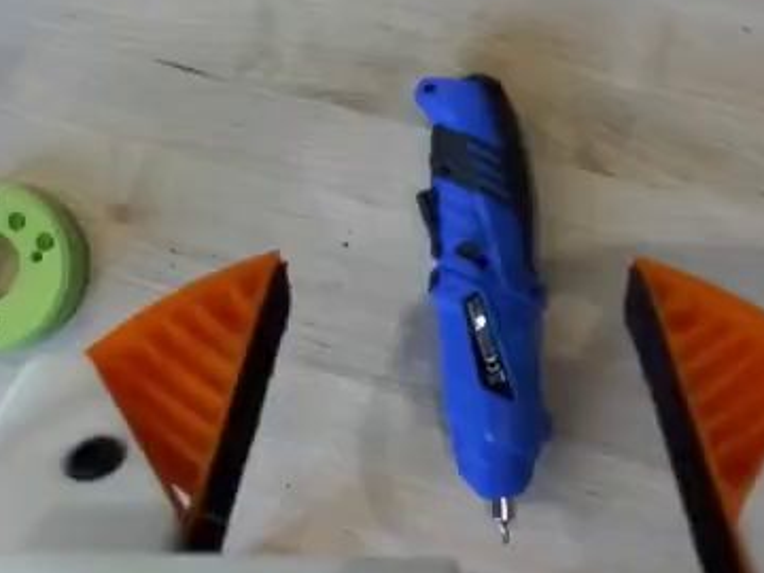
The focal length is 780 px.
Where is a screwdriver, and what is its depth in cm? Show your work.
Location: (480, 274)
Edge pixels: (460, 77), (511, 500)
Size in the image = √((511 - 460)² + (500 - 77)²) = 426 px
Physical size ≈ 20.1 cm
Distance from the camera = focal length · physical size / size in the image = 780 · 20.1 / 426 = 36.8 cm
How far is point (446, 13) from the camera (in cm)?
41.0
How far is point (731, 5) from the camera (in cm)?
39.8
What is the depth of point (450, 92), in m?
0.372
